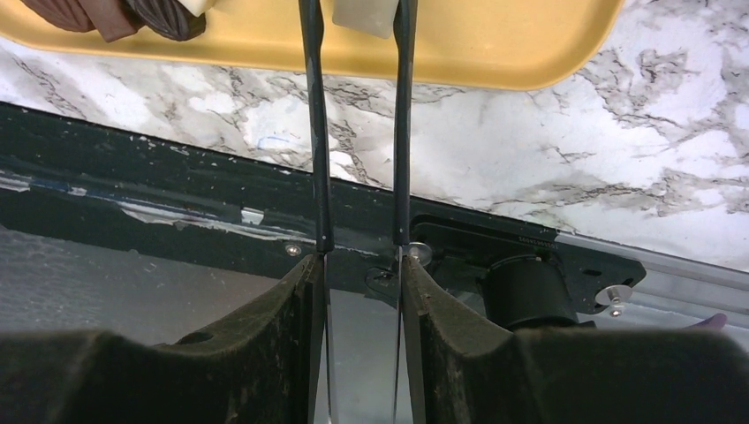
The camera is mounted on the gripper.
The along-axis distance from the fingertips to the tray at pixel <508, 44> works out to 107 mm.
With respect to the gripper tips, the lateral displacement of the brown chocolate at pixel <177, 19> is 87 mm left.
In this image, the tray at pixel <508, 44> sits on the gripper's right.
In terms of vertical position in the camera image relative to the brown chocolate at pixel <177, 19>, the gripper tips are further down.
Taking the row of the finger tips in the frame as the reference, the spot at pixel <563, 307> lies below it.
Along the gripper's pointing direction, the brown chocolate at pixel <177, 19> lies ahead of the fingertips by 100 mm.
